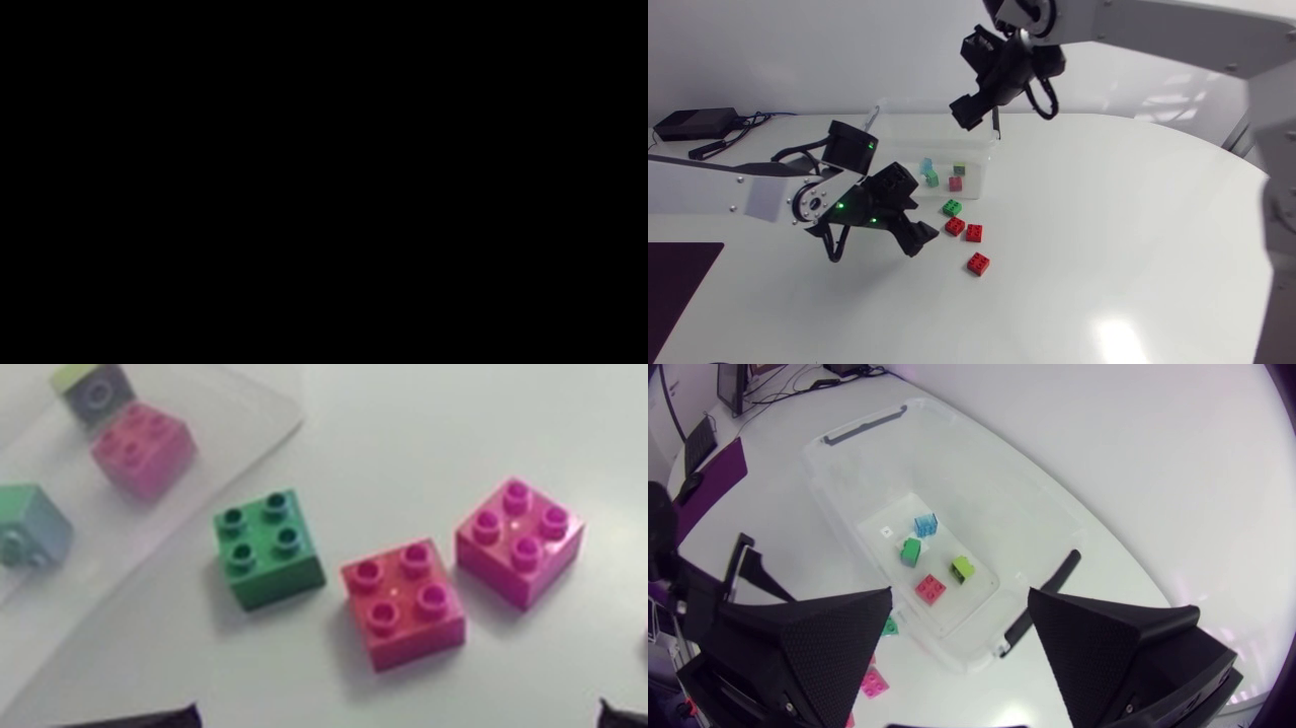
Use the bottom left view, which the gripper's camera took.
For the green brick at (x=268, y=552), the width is 3.2 centimeters.
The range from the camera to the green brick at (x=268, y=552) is 21.5 centimeters.
